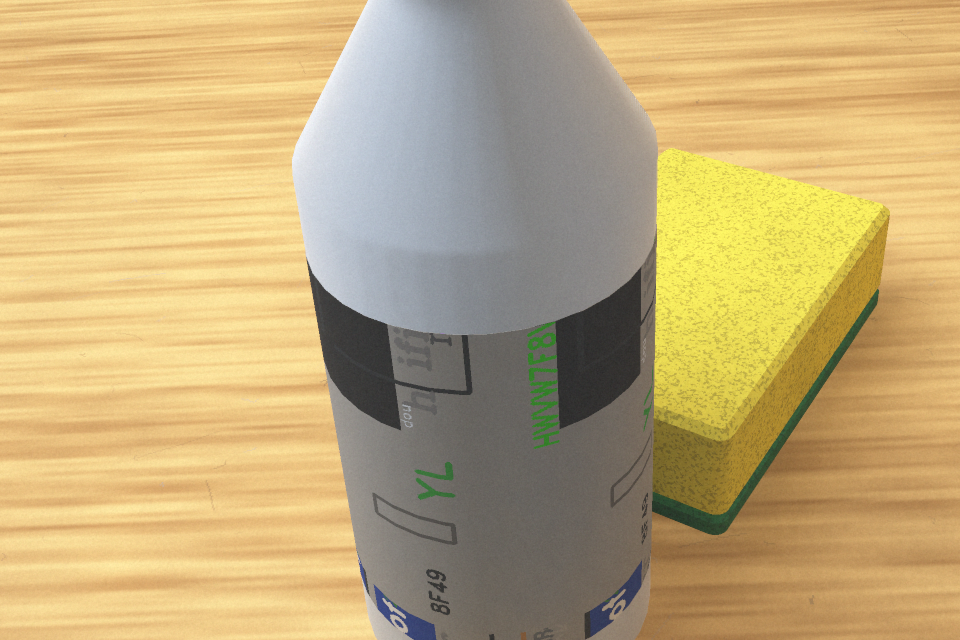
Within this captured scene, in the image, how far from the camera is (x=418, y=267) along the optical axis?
23.4 cm

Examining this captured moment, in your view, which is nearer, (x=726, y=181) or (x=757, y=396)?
(x=757, y=396)

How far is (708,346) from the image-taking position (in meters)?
0.34

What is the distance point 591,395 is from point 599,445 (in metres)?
0.01

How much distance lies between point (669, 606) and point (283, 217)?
0.651 feet

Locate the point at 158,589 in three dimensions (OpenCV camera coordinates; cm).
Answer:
(-7.7, 6.4, 33.7)

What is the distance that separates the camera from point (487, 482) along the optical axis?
263 mm

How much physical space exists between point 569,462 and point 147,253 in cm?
22.4

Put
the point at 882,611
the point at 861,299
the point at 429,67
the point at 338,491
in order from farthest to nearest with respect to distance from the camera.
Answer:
the point at 861,299 > the point at 338,491 > the point at 882,611 > the point at 429,67

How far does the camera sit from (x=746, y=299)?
13.96 inches

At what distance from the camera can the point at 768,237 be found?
14.75 inches

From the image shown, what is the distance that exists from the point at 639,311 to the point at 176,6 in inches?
15.12

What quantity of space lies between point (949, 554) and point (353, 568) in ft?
0.46

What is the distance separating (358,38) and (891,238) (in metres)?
0.24

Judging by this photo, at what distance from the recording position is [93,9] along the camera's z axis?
589 millimetres

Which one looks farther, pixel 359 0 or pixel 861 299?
pixel 359 0

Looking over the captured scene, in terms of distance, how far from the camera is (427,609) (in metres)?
0.29

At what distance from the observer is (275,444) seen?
37.4 centimetres

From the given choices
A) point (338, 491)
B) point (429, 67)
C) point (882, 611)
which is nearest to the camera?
point (429, 67)

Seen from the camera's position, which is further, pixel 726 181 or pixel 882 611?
pixel 726 181

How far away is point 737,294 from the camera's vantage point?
0.36m

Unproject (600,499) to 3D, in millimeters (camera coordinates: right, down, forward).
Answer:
(23, 35, 276)

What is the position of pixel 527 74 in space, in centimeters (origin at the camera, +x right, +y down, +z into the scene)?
(0.8, -4.0, 22.8)
